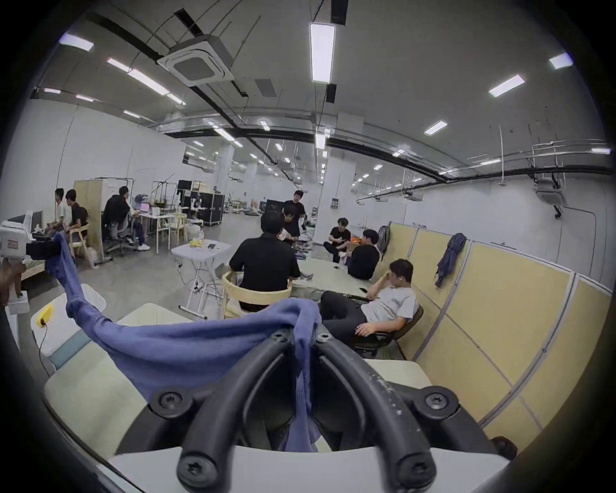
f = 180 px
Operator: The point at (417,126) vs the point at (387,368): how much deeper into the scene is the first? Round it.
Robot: The front-to-back separation from the point at (387,368) back to the point at (417,126) is 4.0m.
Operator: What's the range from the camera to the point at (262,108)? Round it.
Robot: The z-distance from the camera to the point at (262,108) is 5.7m.
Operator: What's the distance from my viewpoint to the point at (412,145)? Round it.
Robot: Along the camera's viewing axis, the point at (412,145) is 6.0m out.
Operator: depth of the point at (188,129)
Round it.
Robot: The distance from the camera to the point at (188,129) is 5.4m.
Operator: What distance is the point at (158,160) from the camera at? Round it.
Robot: The camera is separated from the point at (158,160) by 4.0m.
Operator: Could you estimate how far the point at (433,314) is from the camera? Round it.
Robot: The picture puts the point at (433,314) at a depth of 1.4m.
